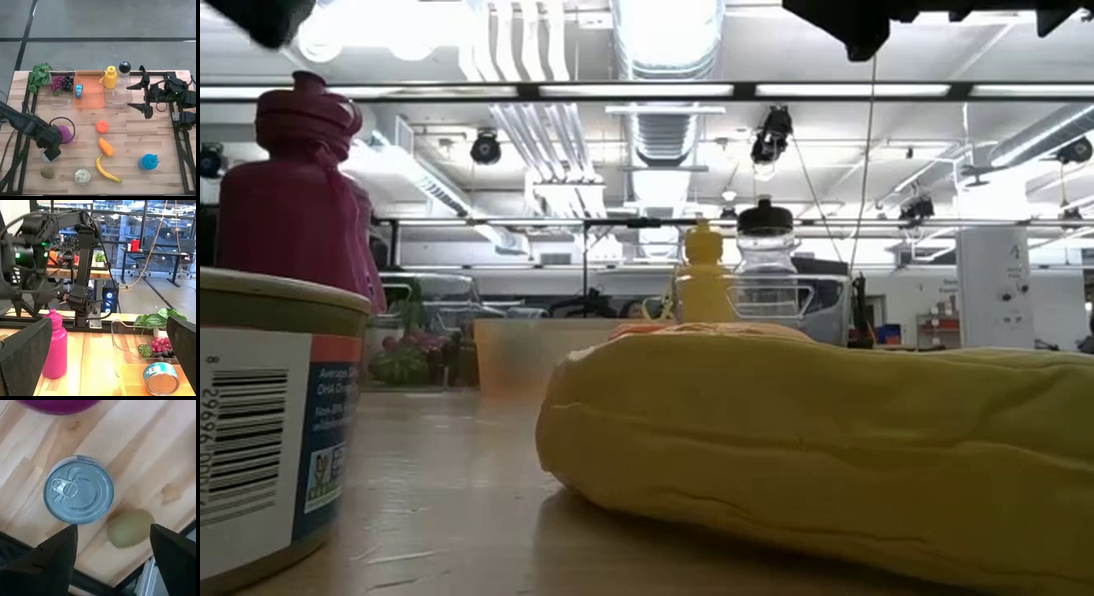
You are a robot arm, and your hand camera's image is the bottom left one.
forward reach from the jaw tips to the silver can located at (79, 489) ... 11 cm
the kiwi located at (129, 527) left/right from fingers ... 3 cm to the right
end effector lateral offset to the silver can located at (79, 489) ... 3 cm to the left
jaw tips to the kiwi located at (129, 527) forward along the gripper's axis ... 12 cm
